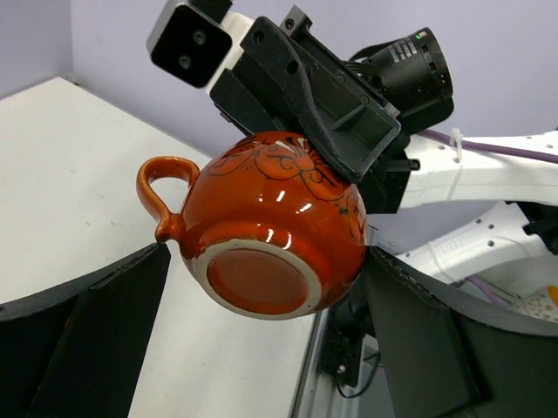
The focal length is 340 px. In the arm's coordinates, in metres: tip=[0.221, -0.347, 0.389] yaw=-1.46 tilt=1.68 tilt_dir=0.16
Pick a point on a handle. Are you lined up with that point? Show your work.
Handle: pixel (159, 167)
Where the gripper would land if it went straight down: (264, 251)
Error right in the image ≈ -0.055 m
Error up in the image ≈ 0.038 m
Image right, in the arm's axes = (cos(yaw), sin(yaw)) = (cos(-1.46), sin(-1.46)) = (0.111, -0.994)
Image up, in the arm's axes = (-sin(yaw), cos(yaw)) = (0.994, 0.111)
Move = error right · image right + error up · image up = -0.055 · (0.111, -0.994) + 0.038 · (0.994, 0.111) = (0.032, 0.059) m
Goal = tip + move = (0.221, -0.347) + (0.032, 0.059) = (0.253, -0.288) m
Distance to move = √(0.032² + 0.059²) = 0.067 m
Lined up (within 0.02 m)? 0.067 ≥ 0.02, so no
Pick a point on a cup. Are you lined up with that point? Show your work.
Cup: pixel (268, 228)
Where the gripper would land if it went straight down: (264, 251)
Error right in the image ≈ -0.009 m
Error up in the image ≈ -0.015 m (measured in the arm's xy plane; from this camera angle, the point appears above the landing spot)
Image right, in the arm's axes = (cos(yaw), sin(yaw)) = (cos(-1.46), sin(-1.46)) = (0.111, -0.994)
Image up, in the arm's axes = (-sin(yaw), cos(yaw)) = (0.994, 0.111)
Move = error right · image right + error up · image up = -0.009 · (0.111, -0.994) + (-0.015) · (0.994, 0.111) = (-0.016, 0.007) m
Goal = tip + move = (0.221, -0.347) + (-0.016, 0.007) = (0.205, -0.340) m
Distance to move = √((-0.016)² + 0.007²) = 0.017 m
Lined up (within 0.02 m)? 0.017 < 0.02, so yes
